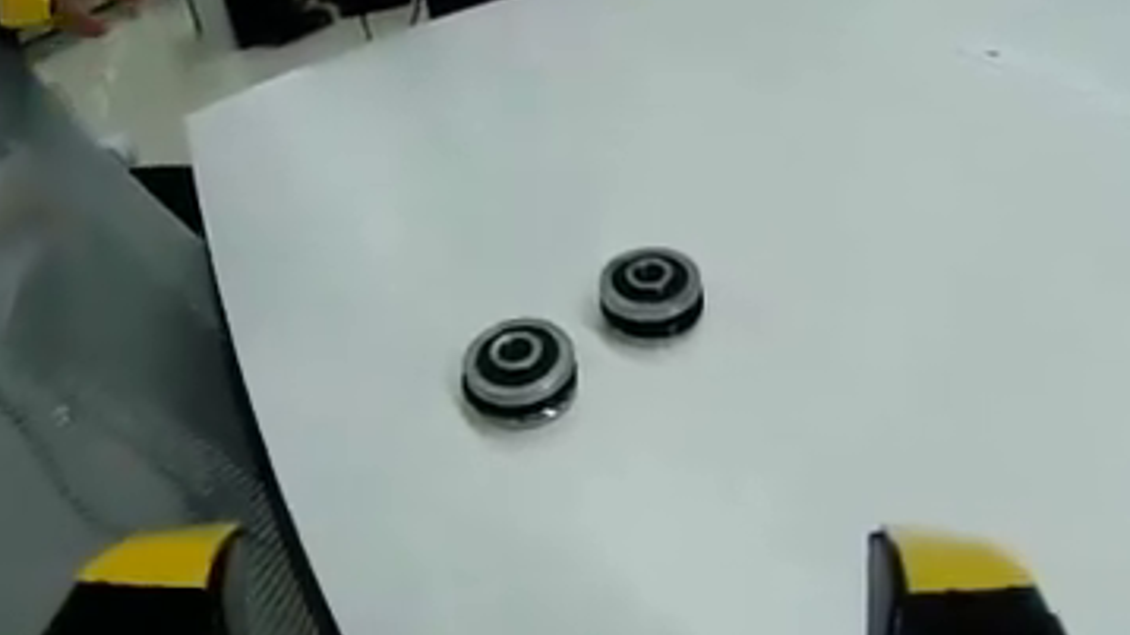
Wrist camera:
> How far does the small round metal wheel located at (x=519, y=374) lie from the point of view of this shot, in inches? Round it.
9 in
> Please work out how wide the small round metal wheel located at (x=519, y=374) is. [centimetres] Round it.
4 cm
